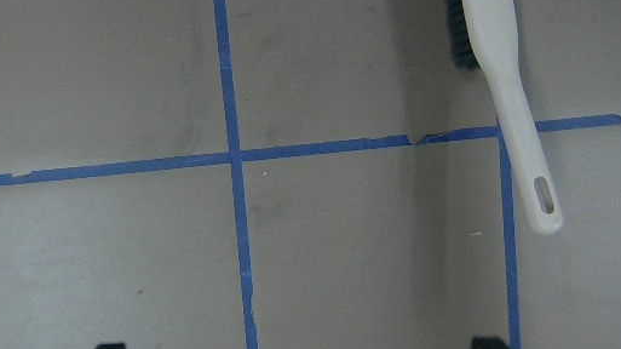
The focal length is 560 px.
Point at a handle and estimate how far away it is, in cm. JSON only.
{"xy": [533, 178], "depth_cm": 41.8}
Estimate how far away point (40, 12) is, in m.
0.469
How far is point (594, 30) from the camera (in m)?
0.495
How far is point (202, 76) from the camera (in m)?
0.481
